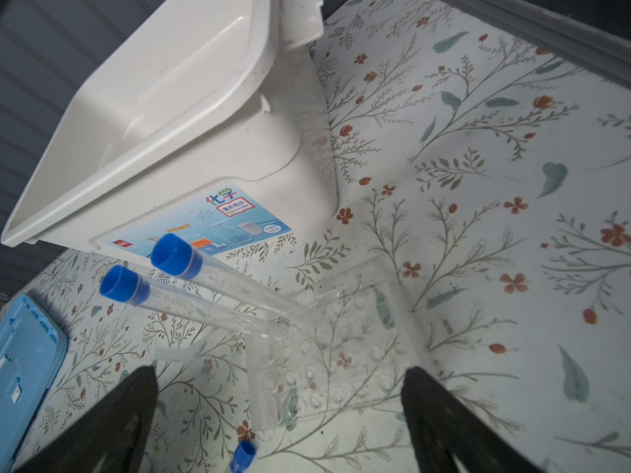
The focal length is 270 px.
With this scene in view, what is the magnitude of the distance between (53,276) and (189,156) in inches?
25.73

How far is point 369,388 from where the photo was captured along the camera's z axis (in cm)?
20.7

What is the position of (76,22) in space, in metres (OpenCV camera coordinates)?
(-0.344, -0.290, 0.331)

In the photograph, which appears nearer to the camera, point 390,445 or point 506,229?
point 390,445

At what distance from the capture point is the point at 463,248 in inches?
8.59

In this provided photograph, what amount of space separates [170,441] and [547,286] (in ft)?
1.131

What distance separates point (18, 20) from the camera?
0.305 m

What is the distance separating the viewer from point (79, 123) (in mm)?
308

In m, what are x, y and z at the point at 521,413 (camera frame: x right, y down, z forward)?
(0.116, 0.095, 0.173)

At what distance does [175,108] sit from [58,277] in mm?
478

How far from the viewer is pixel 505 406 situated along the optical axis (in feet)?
0.579

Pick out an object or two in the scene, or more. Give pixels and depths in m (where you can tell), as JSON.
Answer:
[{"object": "clear plastic tube rack", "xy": [325, 369]}, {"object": "cream plastic box", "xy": [202, 164], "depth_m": 0.167}]

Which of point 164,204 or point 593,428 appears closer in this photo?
point 593,428

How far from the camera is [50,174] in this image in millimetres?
269

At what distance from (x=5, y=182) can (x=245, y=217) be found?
58.8 centimetres

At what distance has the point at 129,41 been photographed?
0.281 meters

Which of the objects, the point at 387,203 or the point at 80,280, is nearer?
the point at 387,203

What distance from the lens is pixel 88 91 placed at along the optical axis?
0.316 metres
